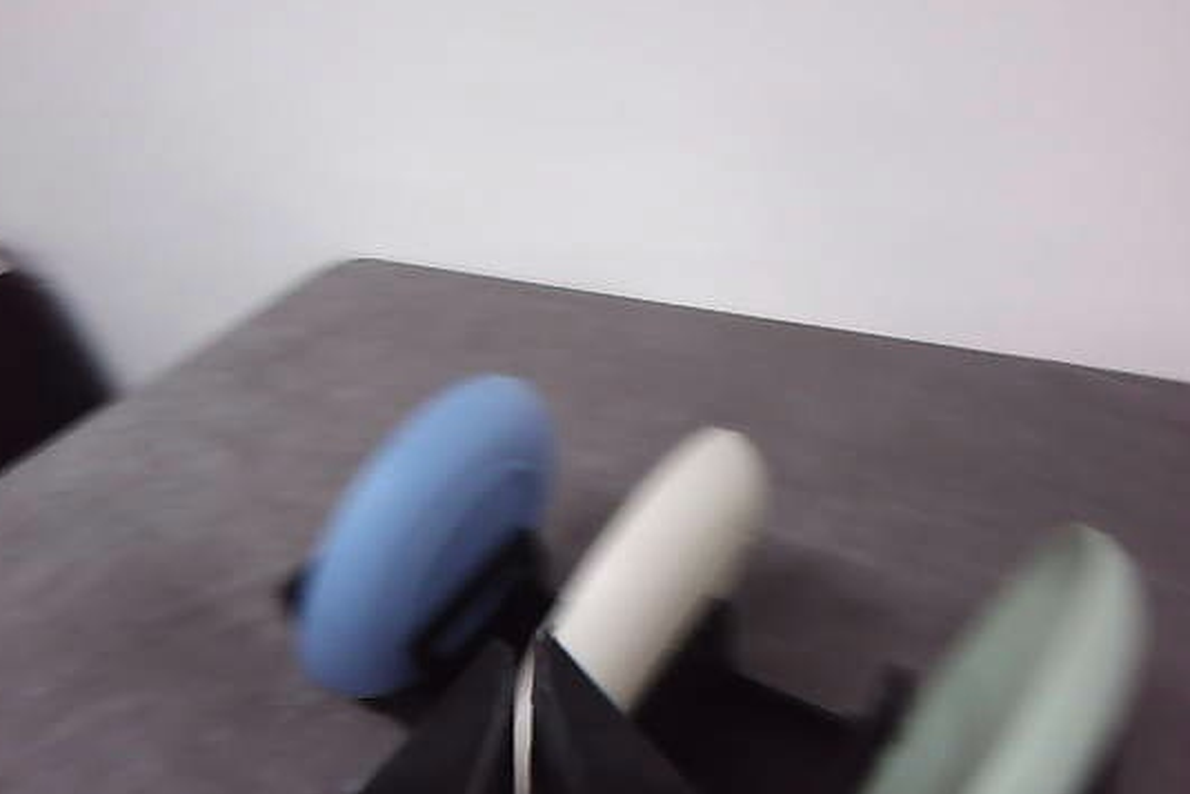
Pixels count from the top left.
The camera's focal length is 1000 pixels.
The actual length of the blue plate at [459, 481] is close to 18.9 centimetres.
The blue plate at [459, 481] is at a depth of 49.6 centimetres.
